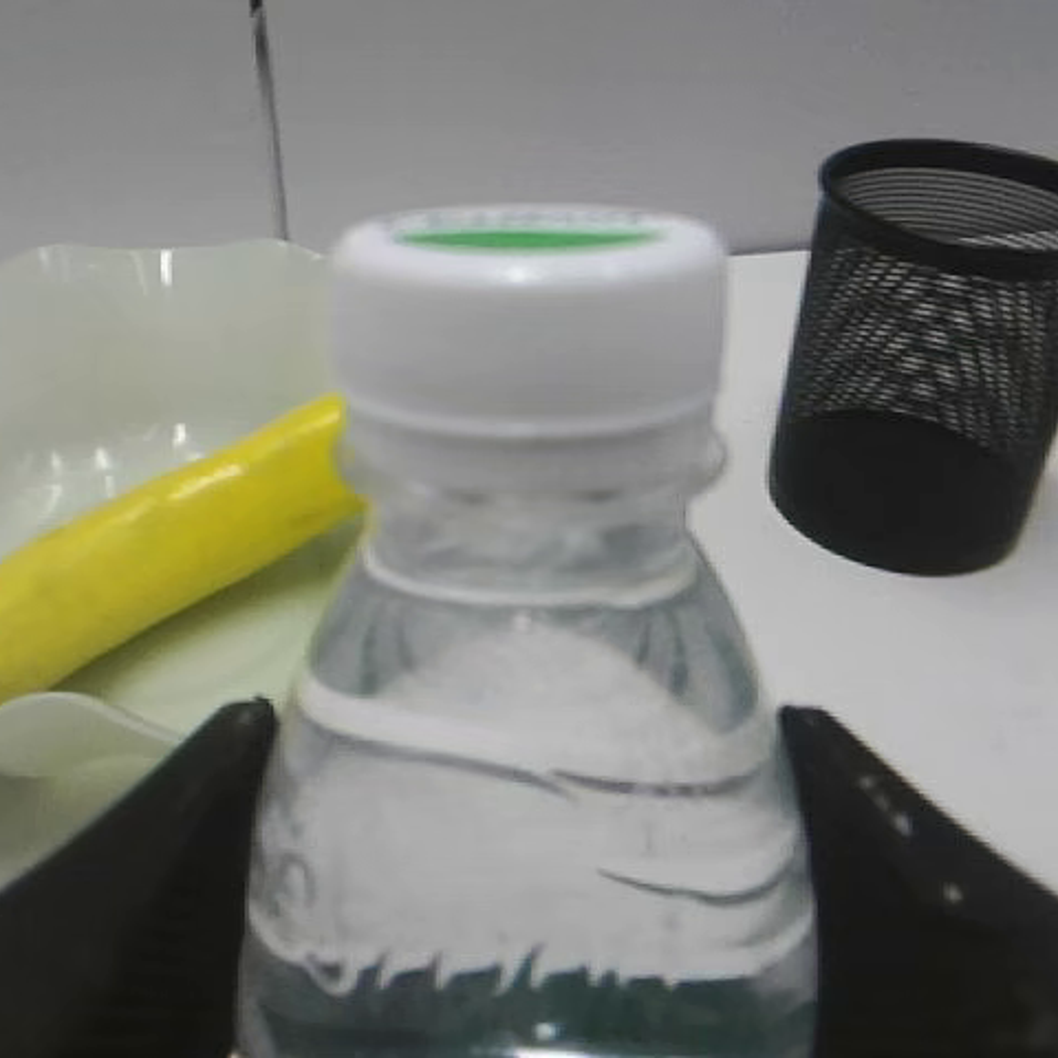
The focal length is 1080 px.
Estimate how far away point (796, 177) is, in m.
0.503
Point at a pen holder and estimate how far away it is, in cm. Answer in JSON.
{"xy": [948, 353], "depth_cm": 28.6}
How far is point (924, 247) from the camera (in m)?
0.275
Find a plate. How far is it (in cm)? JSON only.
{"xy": [12, 375], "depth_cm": 33.6}
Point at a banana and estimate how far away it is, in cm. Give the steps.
Position in the image: (122, 571)
Edge pixels: (82, 516), (145, 632)
Apparent span = sqrt((145 - 82)**2 + (632 - 516)**2) = 132 px
True span ~ 3.2 cm
Depth = focal length * true span / apparent span = 1080 * 3.2 / 132 = 26.2 cm
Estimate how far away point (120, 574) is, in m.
0.261
